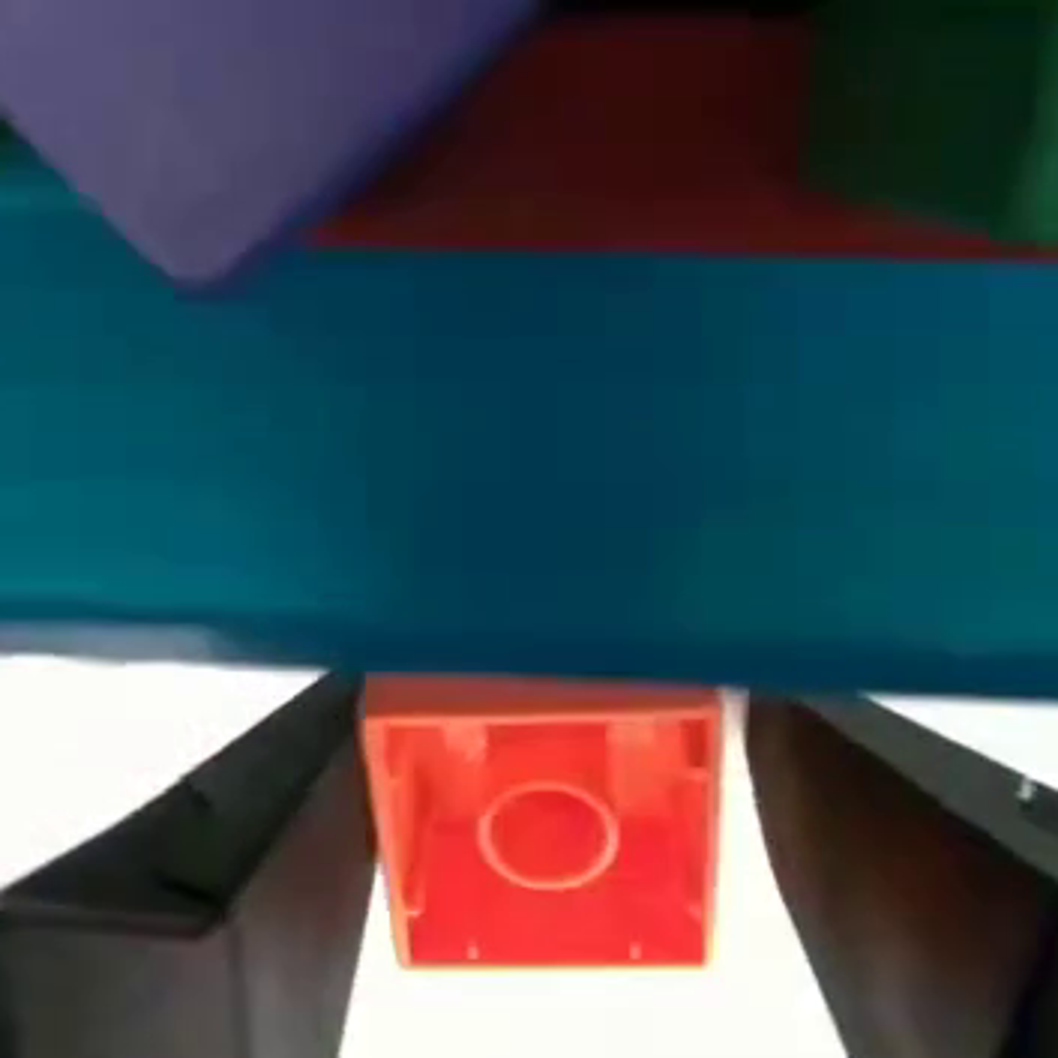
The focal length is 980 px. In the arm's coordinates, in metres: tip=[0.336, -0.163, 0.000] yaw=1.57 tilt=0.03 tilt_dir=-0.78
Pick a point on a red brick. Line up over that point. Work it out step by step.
Red brick: pixel (546, 831)
Going straight down, the gripper lands at: (552, 707)
Error right in the picture ≈ -0.001 m
Error up in the picture ≈ -0.002 m
Picture right, in the arm's axes = (cos(yaw), sin(yaw)) = (cos(1.57), sin(1.57)) = (0.001, 1.000)
Picture up, in the arm's axes = (-sin(yaw), cos(yaw)) = (-1.000, 0.001)
Move = error right * picture right + error up * picture up = -0.001 * (0.001, 1.000) + (-0.002) * (-1.000, 0.001) = (0.002, -0.001) m
Goal = tip + move = (0.336, -0.163) + (0.002, -0.001) = (0.338, -0.164) m
Distance to move = sqrt(0.002^2 + (-0.001)^2) = 0.002 m
Lined up already (within 0.02 m)? 0.002 < 0.02, so yes
